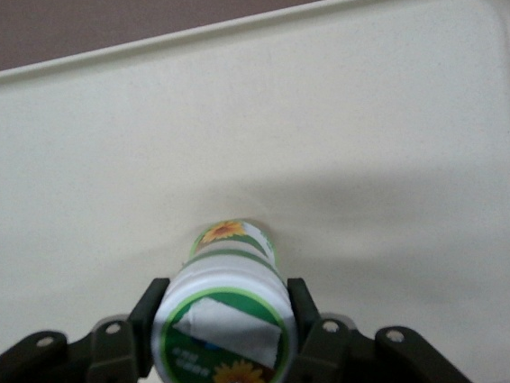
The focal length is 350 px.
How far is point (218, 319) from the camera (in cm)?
12.0
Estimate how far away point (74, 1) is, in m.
0.20
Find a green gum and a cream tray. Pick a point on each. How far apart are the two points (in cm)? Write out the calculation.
Green gum: pixel (227, 269), depth ≈ 12.5 cm
Cream tray: pixel (365, 134), depth ≈ 20.7 cm
Gap in the image plane ≈ 9.6 cm
Depth gap = 20.7 - 12.5 = 8.2 cm
Straight-line distance = √(gap in the image plane² + depth gap²) = √(9.6² + 8.2²) = 12.6 cm
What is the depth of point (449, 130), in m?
0.21
